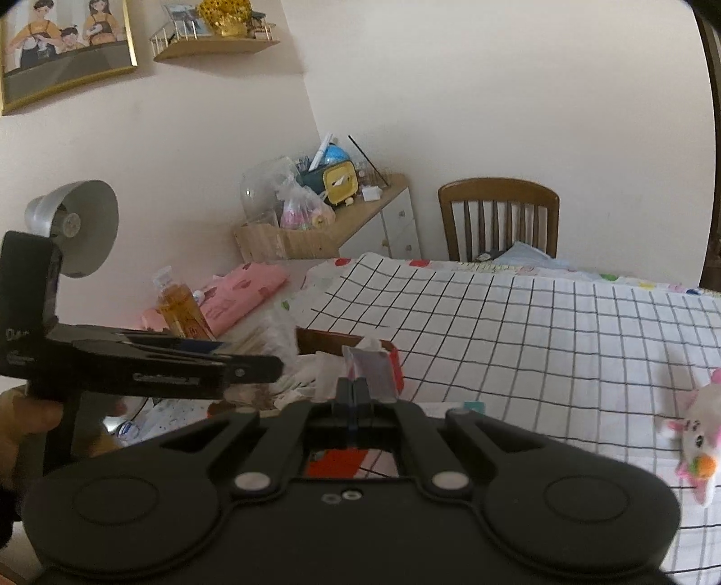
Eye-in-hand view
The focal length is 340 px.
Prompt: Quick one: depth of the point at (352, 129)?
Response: 122.2 cm

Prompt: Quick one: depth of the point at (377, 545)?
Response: 4.2 cm

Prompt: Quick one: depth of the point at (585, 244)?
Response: 103.6 cm

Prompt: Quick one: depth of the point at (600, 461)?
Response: 5.3 cm

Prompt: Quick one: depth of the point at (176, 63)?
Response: 67.6 cm

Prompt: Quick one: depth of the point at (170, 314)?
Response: 49.9 cm

